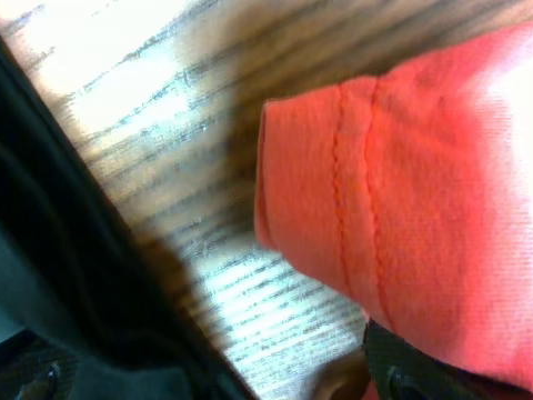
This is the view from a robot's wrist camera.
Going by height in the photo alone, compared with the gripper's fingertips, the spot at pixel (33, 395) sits lower.
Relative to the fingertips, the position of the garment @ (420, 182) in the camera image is higher.
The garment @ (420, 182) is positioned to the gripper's right.
